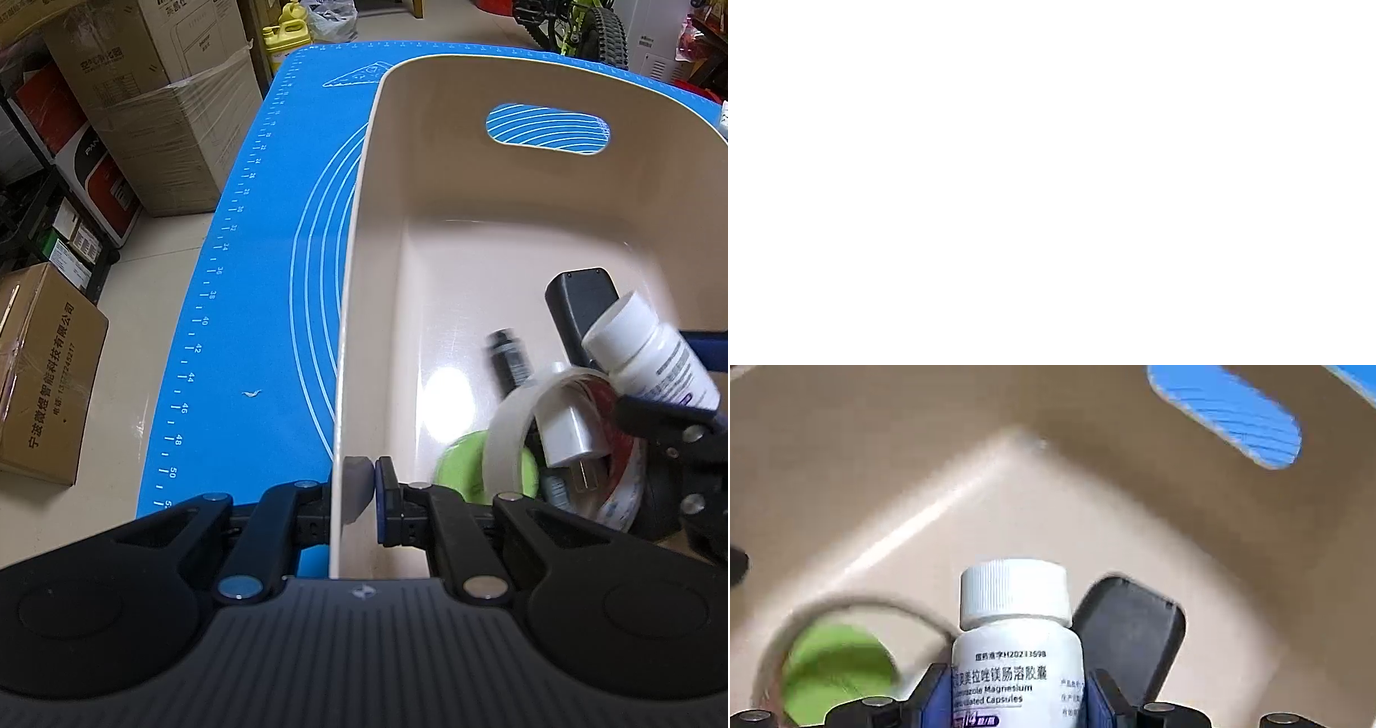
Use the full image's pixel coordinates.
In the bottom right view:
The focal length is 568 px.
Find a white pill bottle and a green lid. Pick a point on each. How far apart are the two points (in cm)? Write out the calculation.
White pill bottle: pixel (1016, 672), depth ≈ 13.1 cm
Green lid: pixel (835, 665), depth ≈ 21.3 cm
Offset in the image plane ≈ 7.4 cm
Depth offset = 21.3 - 13.1 = 8.2 cm
Straight-line distance = sqrt(offset in the image plane^2 + depth offset^2) = sqrt(7.4^2 + 8.2^2) = 11.0 cm
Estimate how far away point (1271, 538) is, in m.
0.25
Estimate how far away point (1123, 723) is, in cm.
10.4
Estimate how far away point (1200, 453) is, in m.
0.26
